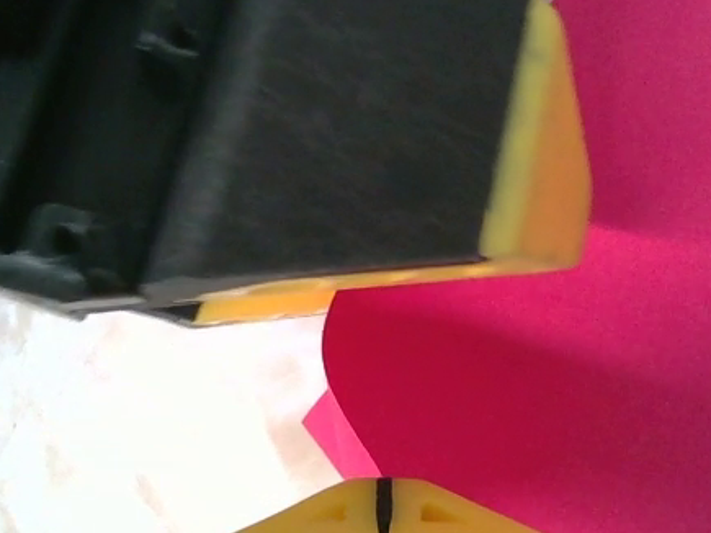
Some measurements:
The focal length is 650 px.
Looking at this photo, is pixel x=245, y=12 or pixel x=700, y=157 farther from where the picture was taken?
Pixel x=700, y=157.
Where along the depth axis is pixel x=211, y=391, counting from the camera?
20.5 centimeters.
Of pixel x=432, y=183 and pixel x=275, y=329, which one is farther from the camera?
Pixel x=275, y=329.
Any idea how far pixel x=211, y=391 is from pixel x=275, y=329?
3.1 centimeters.
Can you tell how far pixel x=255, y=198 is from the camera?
6.6 centimeters.
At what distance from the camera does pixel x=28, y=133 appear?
6.6 centimeters.
